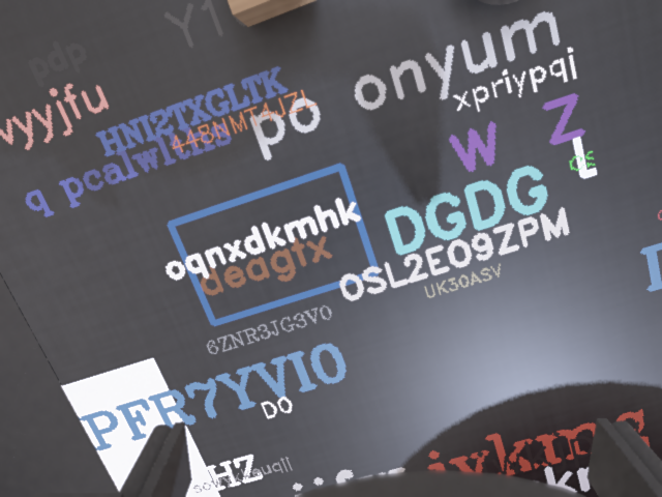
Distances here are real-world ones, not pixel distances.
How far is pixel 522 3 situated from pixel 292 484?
0.581 ft

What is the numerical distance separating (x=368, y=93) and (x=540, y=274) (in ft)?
0.262

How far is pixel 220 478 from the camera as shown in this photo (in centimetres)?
18.8

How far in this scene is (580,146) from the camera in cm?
15.2

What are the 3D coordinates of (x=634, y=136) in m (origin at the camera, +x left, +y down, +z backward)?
(-0.091, -0.034, -0.150)

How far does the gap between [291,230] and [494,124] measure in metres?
0.070

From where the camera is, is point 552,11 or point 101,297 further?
point 101,297

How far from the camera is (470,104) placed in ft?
0.488

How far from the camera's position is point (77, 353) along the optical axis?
0.573ft

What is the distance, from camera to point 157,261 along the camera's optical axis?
16.5 centimetres

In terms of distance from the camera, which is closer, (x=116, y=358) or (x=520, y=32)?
(x=520, y=32)

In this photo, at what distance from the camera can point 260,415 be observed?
0.592 ft

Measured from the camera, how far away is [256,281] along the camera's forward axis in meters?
0.166

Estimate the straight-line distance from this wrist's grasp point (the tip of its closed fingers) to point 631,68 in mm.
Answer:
126

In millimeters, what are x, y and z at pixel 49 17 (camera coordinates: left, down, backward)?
(81, -66, -144)

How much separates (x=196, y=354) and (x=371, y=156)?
9.0cm

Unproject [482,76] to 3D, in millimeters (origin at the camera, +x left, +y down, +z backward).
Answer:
(-44, -50, -147)

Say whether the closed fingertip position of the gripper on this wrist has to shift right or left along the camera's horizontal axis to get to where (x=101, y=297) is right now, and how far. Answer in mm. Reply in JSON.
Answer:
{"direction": "left", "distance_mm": 89}

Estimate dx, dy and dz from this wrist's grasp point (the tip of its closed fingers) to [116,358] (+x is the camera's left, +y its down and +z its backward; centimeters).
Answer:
(8.7, -0.6, -6.4)

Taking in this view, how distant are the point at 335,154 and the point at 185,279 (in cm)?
6.4

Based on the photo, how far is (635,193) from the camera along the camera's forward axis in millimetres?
155

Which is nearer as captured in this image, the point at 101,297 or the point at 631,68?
the point at 631,68

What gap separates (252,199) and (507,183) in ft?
0.259

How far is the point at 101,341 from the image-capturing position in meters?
0.173
